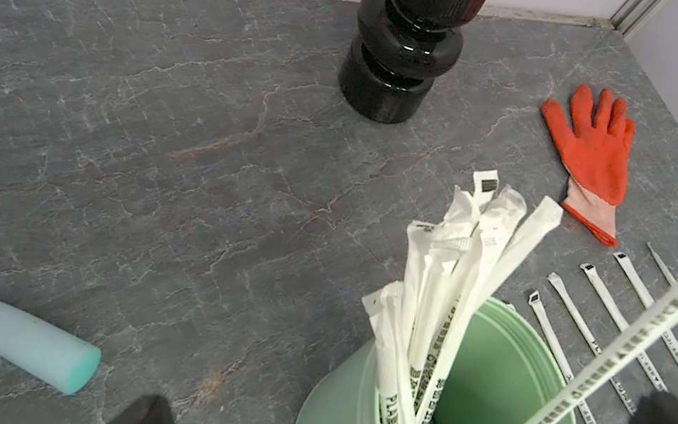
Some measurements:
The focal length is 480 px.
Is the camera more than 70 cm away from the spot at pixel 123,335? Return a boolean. false
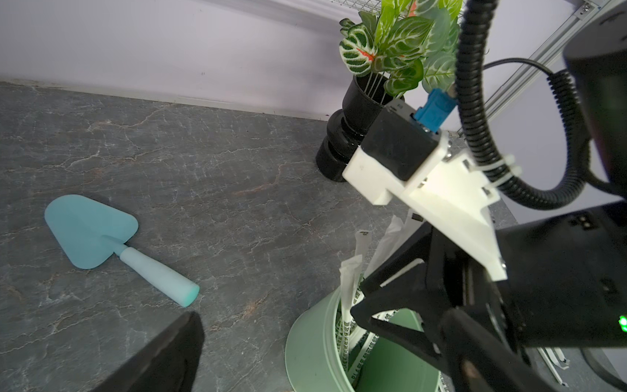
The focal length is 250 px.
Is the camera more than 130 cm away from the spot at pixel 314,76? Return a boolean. false
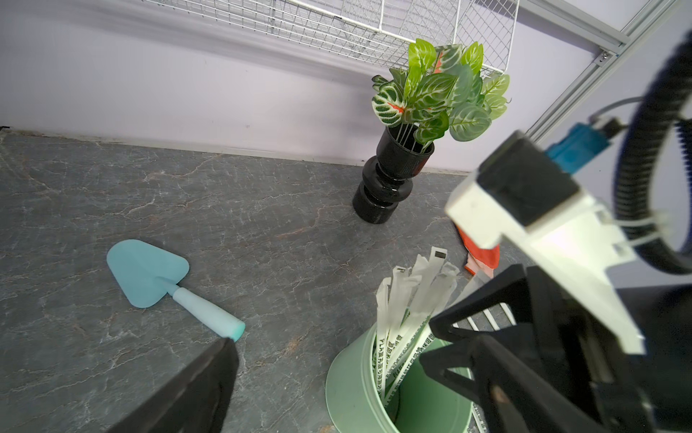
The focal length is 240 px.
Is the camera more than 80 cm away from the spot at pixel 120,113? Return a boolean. false
